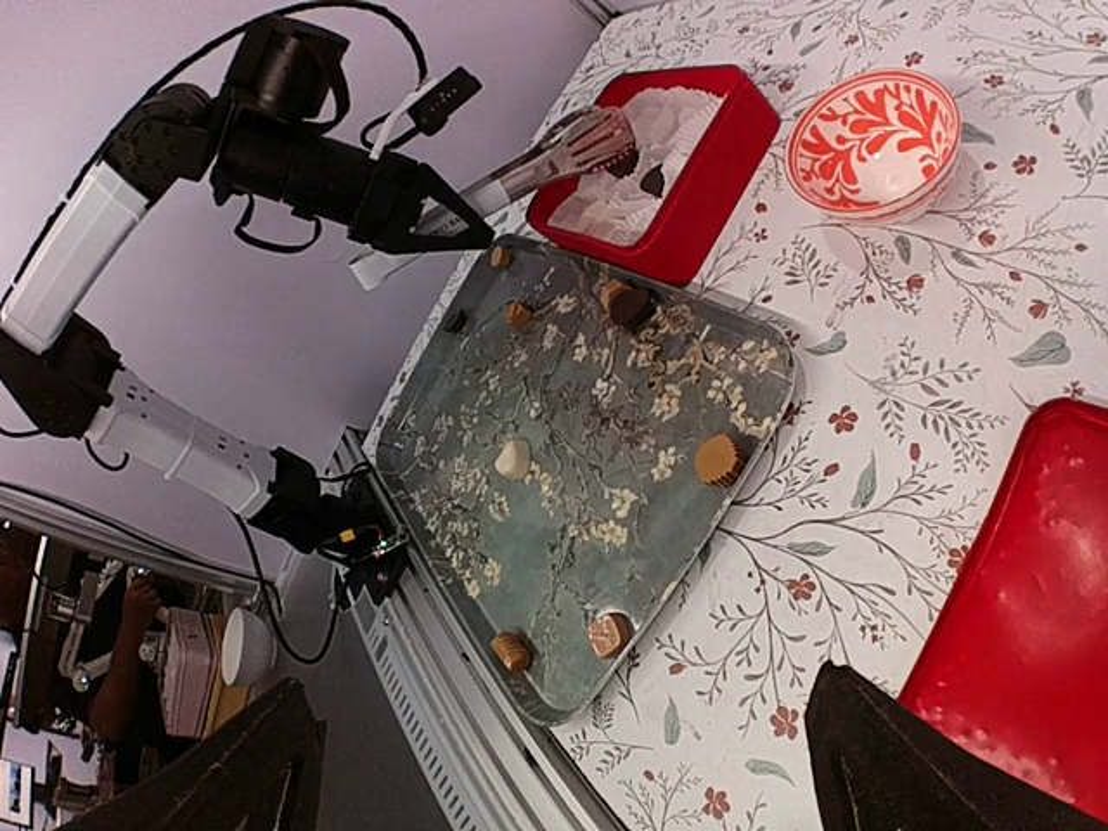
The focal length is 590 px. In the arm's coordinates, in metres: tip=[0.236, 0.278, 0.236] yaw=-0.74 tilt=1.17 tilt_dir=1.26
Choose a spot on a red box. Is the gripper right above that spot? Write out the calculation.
Red box: pixel (667, 255)
Spot straight below the gripper: (895, 691)
Gap right in the image: about -0.072 m
Gap up in the image: about 0.306 m
Image right, in the arm's axes = (cos(yaw), sin(yaw)) = (cos(-0.74), sin(-0.74)) = (0.738, -0.674)
Image up, in the arm's axes = (-sin(yaw), cos(yaw)) = (0.674, 0.738)
Move = gap right * image right + gap up * image up = -0.072 * (0.738, -0.674) + 0.306 * (0.674, 0.738) = (0.153, 0.274) m
Goal = tip + move = (0.236, 0.278) + (0.153, 0.274) = (0.389, 0.552) m
Length of the move = sqrt(0.153^2 + 0.274^2) = 0.314 m
Lined up (within 0.02 m)? 0.314 >= 0.02, so no
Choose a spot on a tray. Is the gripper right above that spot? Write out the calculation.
Tray: pixel (598, 535)
Spot straight below the gripper: (895, 691)
Gap right in the image: about -0.178 m
Gap up in the image: about 0.134 m
Image right, in the arm's axes = (cos(yaw), sin(yaw)) = (cos(-0.74), sin(-0.74)) = (0.738, -0.674)
Image up, in the arm's axes = (-sin(yaw), cos(yaw)) = (0.674, 0.738)
Move = gap right * image right + gap up * image up = -0.178 * (0.738, -0.674) + 0.134 * (0.674, 0.738) = (-0.041, 0.219) m
Goal = tip + move = (0.236, 0.278) + (-0.041, 0.219) = (0.195, 0.497) m
Length of the move = sqrt((-0.041)^2 + 0.219^2) = 0.223 m
Lined up (within 0.02 m)? 0.223 >= 0.02, so no
